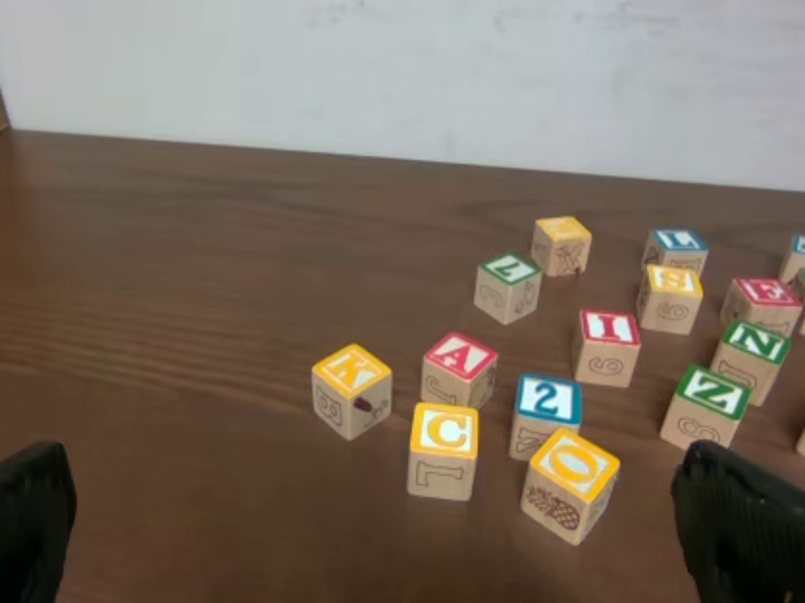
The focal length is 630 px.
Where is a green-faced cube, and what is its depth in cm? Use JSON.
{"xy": [507, 276], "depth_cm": 38.9}
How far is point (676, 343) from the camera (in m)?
0.380
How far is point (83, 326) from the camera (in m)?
0.393
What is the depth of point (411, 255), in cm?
46.8
